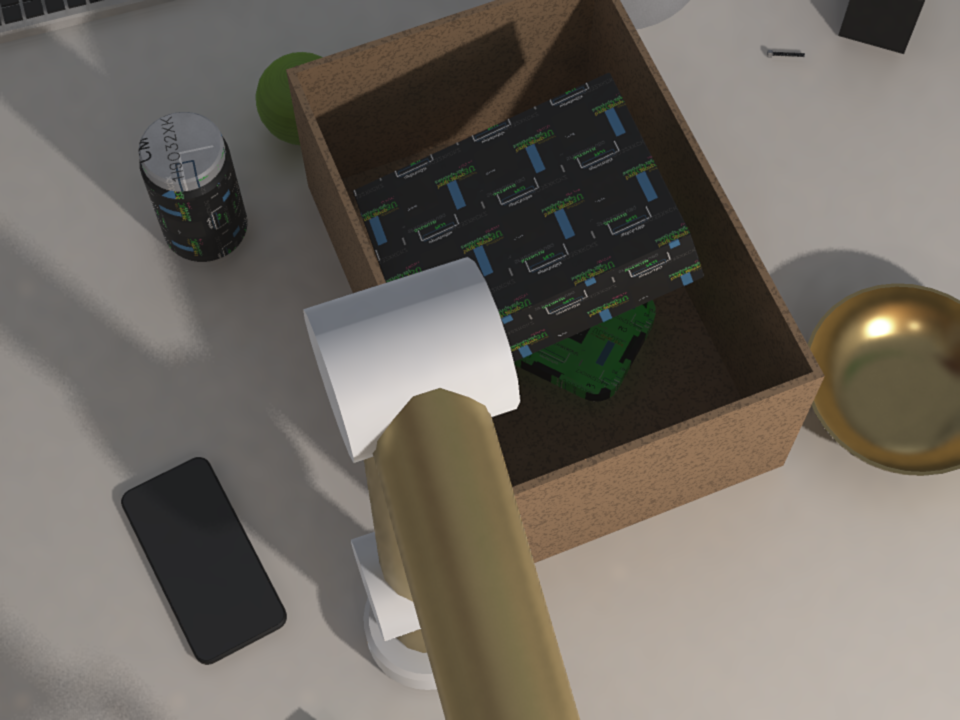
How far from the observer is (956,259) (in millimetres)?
1346

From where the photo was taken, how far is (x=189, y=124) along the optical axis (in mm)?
1253

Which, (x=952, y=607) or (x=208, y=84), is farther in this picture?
(x=208, y=84)

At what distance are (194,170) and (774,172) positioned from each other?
492mm

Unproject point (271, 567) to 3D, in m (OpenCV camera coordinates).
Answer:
(-0.159, 0.158, 1.235)

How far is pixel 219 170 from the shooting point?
124.9 centimetres

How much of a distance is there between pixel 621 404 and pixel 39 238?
0.51 meters

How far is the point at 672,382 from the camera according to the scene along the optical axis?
51.03 inches

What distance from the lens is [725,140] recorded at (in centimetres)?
139.6

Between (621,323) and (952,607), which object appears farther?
(621,323)

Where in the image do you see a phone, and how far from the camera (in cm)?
(203, 560), 122.9 cm

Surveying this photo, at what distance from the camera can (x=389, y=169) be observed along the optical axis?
1381mm

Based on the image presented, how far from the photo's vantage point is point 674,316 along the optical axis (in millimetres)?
1321

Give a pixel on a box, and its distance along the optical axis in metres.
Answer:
(541, 217), 1.143 metres

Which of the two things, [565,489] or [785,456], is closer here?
[565,489]

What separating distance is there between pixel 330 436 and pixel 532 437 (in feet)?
0.52

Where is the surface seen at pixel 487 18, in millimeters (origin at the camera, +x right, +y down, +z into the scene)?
(6, -265, 1256)

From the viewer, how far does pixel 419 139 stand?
1370 mm

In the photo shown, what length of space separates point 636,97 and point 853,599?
422 millimetres
